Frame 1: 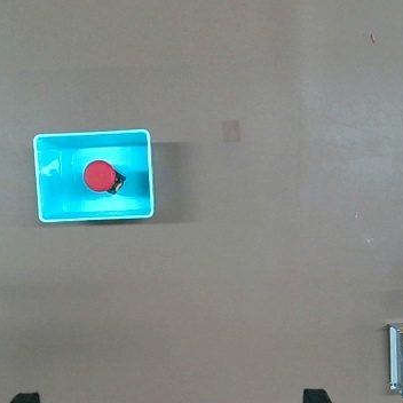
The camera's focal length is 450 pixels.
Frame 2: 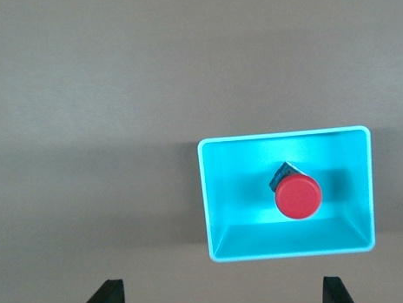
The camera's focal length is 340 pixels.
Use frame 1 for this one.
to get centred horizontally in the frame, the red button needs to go right.
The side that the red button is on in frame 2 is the right.
